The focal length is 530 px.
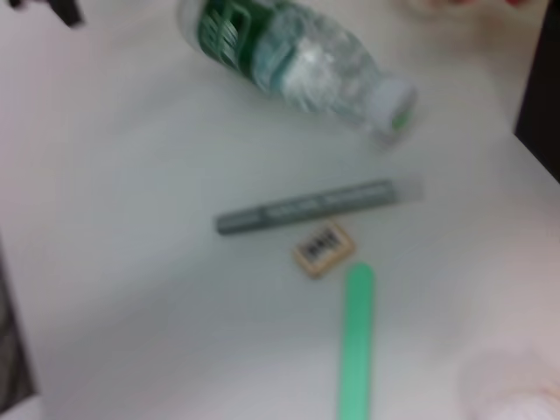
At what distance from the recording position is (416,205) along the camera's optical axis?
12.58 inches

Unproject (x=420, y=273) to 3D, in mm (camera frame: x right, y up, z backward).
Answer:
(76, -35, -302)

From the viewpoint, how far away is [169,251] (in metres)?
0.346

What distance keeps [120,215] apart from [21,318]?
9.1 centimetres

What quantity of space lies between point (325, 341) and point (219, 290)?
73mm

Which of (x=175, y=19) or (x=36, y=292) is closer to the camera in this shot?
(x=36, y=292)

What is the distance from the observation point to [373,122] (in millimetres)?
320

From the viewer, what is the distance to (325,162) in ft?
1.138

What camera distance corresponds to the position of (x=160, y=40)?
430mm

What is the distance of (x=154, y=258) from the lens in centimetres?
34.6

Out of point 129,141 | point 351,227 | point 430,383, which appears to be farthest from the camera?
point 129,141

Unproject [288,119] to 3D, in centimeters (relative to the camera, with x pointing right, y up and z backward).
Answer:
(0.2, 6.4, -36.8)

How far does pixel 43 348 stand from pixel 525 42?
0.366m

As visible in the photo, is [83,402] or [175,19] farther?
[175,19]

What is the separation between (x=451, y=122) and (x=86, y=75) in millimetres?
288

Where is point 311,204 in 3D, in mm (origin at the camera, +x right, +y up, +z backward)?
(15, 4, -324)

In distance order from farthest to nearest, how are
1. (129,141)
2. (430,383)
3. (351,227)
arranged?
1. (129,141)
2. (351,227)
3. (430,383)

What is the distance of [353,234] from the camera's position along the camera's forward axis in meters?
0.321

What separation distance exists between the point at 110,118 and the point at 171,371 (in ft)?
0.662

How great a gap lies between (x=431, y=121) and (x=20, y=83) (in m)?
0.336

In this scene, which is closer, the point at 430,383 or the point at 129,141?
the point at 430,383

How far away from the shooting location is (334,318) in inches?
11.91

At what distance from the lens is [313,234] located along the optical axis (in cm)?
32.5
